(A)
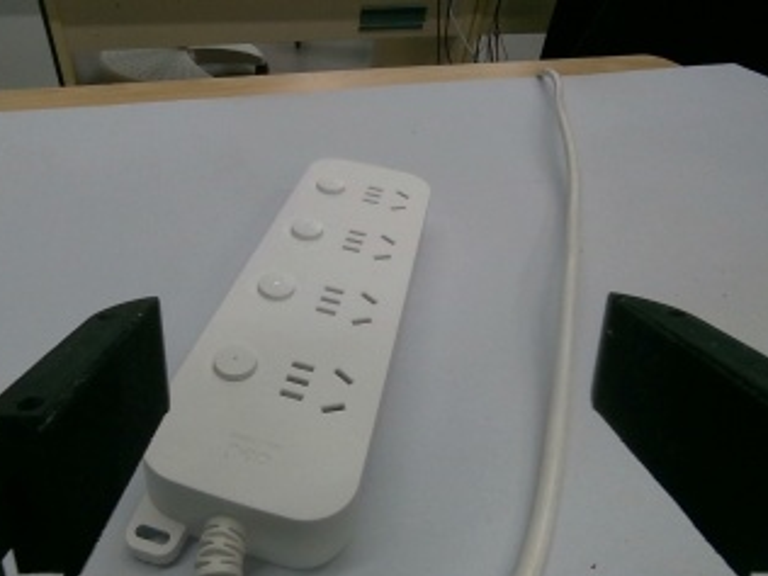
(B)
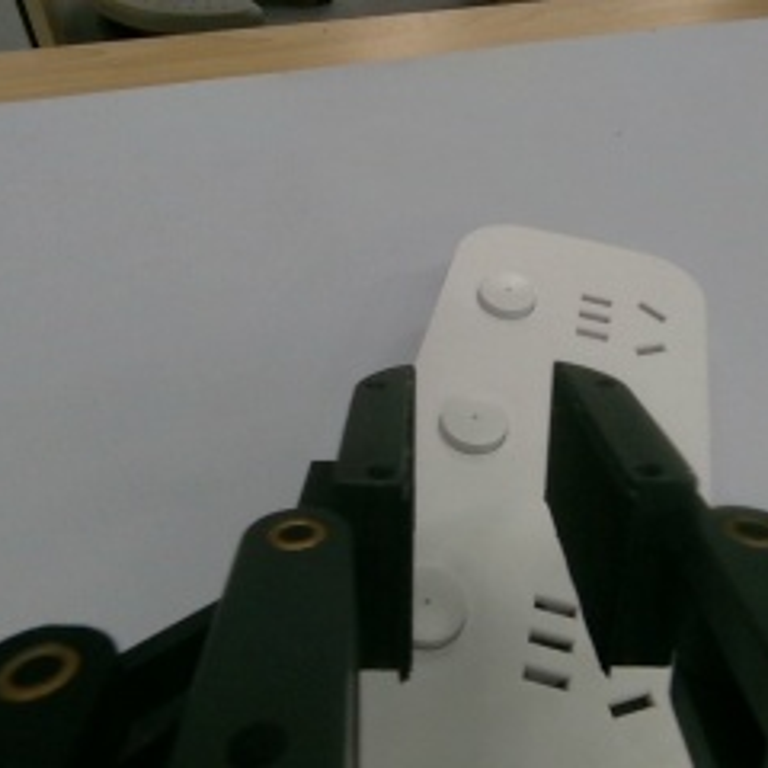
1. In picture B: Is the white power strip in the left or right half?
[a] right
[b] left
a
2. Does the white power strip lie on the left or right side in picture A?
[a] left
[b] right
a
